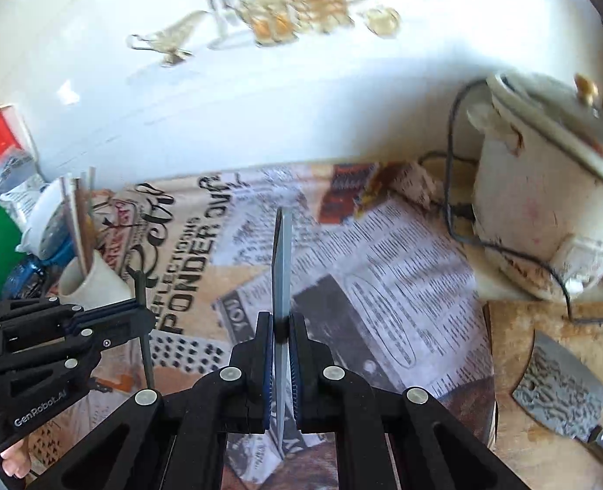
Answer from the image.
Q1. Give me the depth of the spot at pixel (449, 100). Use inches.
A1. around 11.8 inches

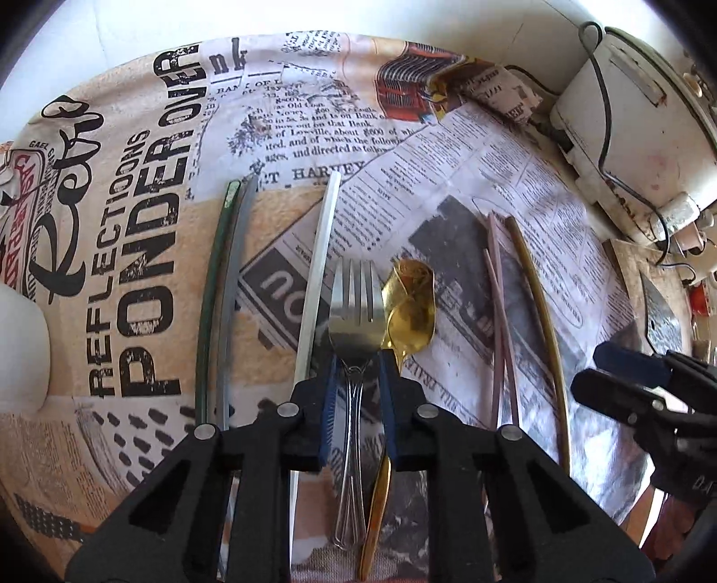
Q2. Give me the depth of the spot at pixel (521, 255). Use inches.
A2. around 6.5 inches

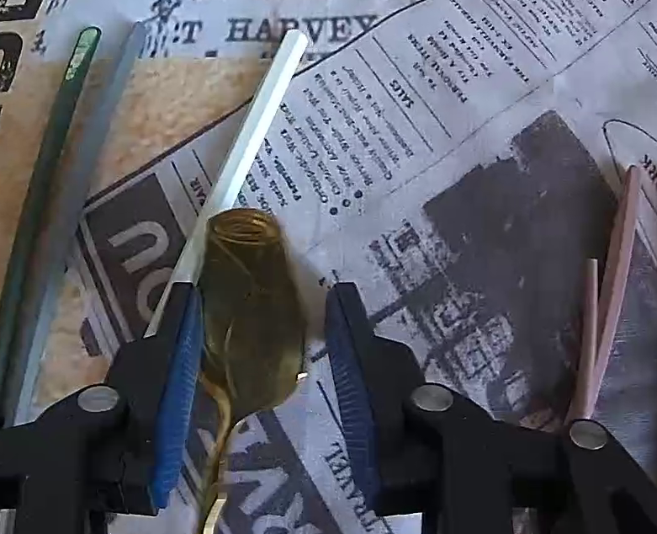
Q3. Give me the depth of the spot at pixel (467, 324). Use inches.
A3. around 5.0 inches

